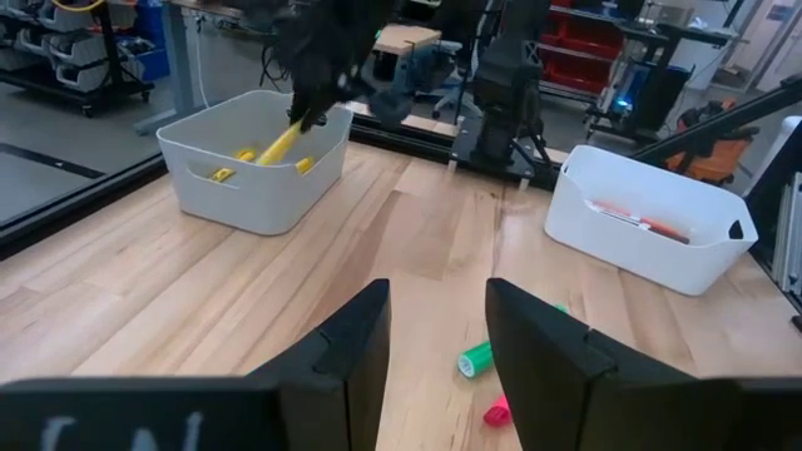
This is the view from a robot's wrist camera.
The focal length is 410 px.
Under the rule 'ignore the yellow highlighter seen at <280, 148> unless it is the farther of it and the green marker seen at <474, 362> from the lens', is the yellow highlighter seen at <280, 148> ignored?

no

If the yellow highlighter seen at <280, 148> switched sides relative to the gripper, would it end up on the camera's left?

no

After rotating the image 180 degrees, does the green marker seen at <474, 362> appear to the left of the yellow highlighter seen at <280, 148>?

yes

